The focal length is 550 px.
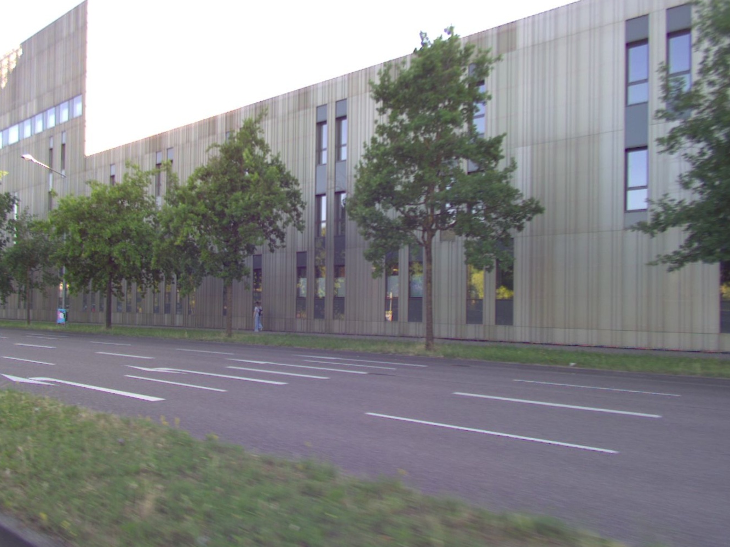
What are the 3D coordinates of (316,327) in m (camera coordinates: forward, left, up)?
(29.64, 2.69, -2.85)

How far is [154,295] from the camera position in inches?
1483

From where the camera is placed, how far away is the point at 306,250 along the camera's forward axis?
99.4 feet

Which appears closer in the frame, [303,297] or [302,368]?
[302,368]

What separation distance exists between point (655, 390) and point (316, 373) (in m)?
6.65

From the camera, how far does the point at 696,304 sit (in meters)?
20.7

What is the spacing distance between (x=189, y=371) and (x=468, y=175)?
10.5 metres

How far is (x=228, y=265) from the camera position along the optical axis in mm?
23832

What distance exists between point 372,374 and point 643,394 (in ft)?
16.9

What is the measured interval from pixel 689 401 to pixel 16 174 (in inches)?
2303

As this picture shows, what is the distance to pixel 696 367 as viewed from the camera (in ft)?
46.9

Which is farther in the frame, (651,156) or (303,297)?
(303,297)

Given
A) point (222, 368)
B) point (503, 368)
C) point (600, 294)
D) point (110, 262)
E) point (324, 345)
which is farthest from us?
point (110, 262)

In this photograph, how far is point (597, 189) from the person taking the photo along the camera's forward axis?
22.6m

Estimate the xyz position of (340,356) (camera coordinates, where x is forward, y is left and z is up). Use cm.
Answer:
(1813, 84, -268)

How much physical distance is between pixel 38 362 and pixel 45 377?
10.7 feet

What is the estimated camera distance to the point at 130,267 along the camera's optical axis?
27411mm

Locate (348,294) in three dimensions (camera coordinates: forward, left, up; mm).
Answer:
(28514, 936, -1029)

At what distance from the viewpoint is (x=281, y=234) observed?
2748 cm

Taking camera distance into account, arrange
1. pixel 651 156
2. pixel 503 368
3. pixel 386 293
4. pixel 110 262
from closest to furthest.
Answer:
pixel 503 368 → pixel 651 156 → pixel 386 293 → pixel 110 262

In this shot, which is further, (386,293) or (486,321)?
(386,293)

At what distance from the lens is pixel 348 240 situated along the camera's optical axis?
28.7 metres

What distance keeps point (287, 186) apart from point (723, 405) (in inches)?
764
